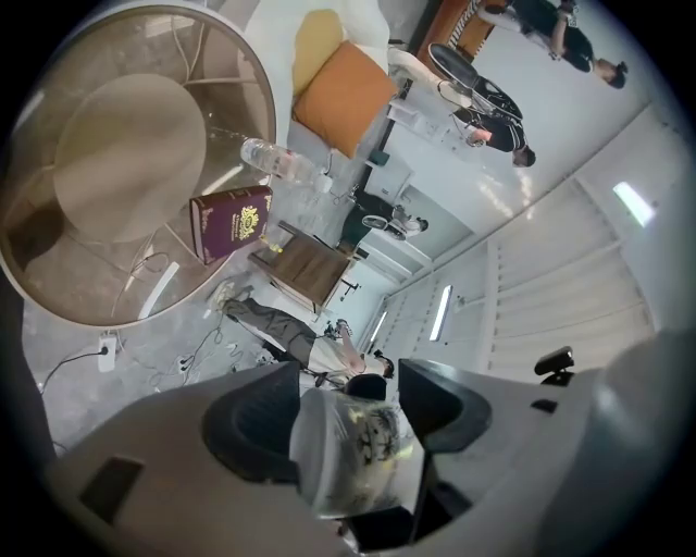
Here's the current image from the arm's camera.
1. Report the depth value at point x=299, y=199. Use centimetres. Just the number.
147
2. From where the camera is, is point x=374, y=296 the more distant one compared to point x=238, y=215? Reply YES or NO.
YES.
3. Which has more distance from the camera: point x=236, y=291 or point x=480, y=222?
point x=480, y=222
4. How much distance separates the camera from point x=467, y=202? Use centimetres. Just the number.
251
